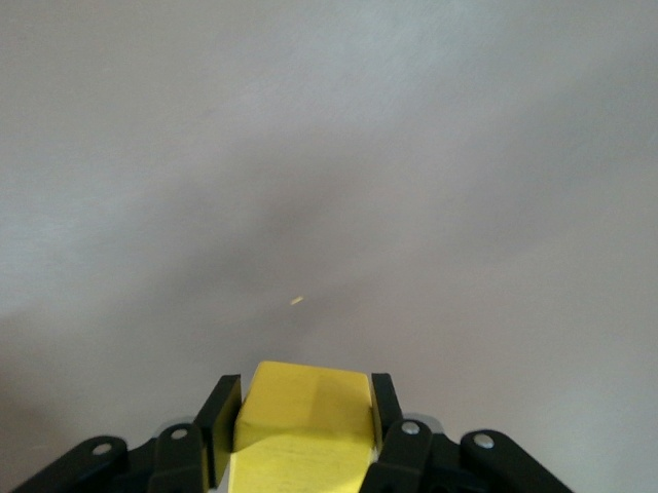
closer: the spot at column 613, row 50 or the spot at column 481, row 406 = the spot at column 613, row 50
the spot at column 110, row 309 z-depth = 35.3 centimeters
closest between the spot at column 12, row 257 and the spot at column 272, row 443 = the spot at column 272, row 443
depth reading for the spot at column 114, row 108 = 29.9 centimeters
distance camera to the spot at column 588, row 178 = 31.8 centimeters
